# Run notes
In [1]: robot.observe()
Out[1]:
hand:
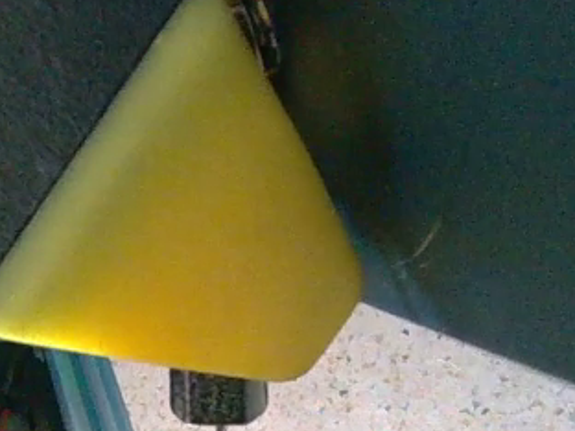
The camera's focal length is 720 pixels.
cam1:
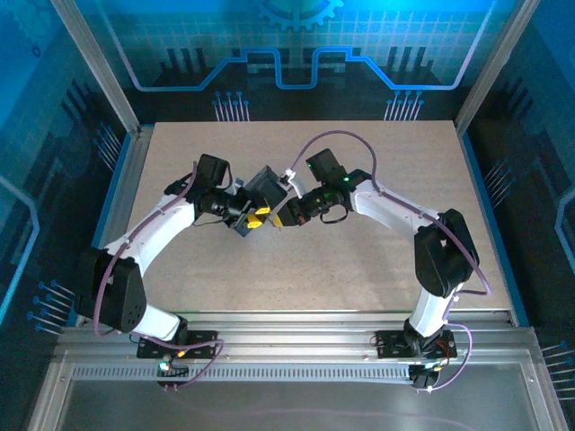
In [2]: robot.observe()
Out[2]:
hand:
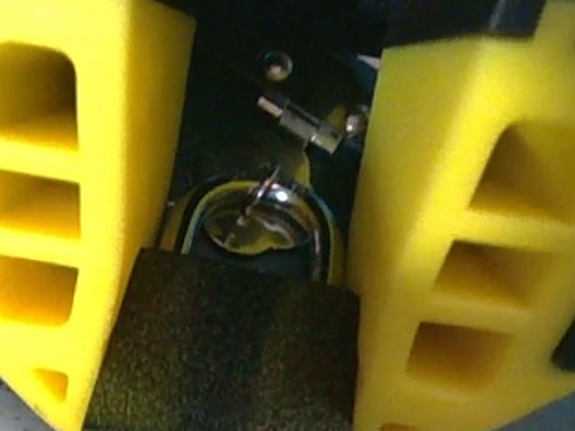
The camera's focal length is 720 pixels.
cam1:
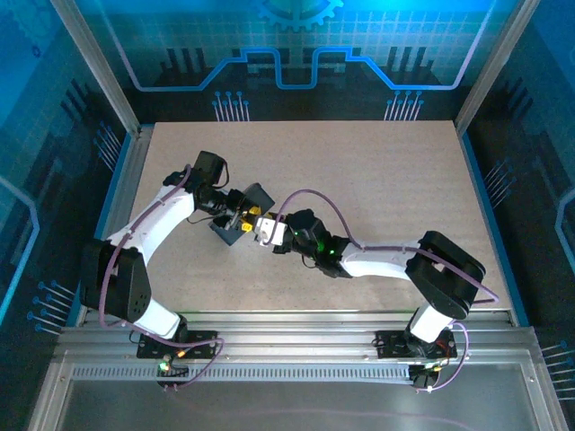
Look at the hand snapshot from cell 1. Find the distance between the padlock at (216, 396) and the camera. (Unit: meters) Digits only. 0.087
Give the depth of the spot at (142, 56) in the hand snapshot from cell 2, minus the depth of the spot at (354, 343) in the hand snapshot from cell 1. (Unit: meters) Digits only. -0.221
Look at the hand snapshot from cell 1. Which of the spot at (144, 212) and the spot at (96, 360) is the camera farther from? spot at (96, 360)
